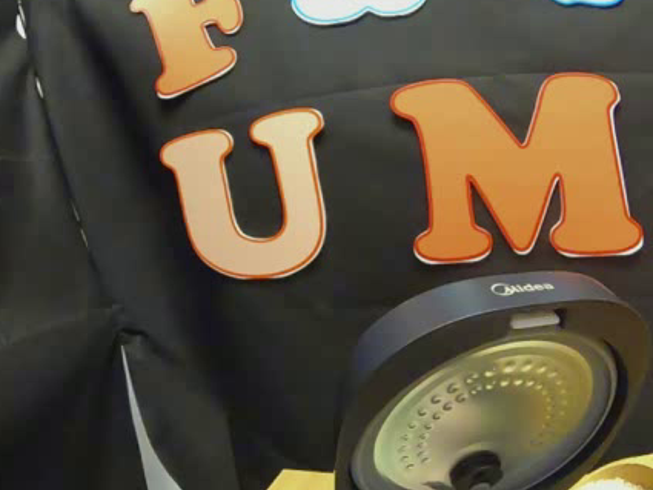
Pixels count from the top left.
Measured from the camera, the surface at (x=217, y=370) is 98.0cm away.
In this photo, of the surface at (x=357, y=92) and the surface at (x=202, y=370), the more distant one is the surface at (x=202, y=370).
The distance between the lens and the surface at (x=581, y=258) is 66.8cm.
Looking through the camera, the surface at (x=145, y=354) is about 95.8cm away.
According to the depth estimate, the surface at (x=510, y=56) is 66.7cm from the camera.
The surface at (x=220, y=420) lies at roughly 100.2cm from the camera.
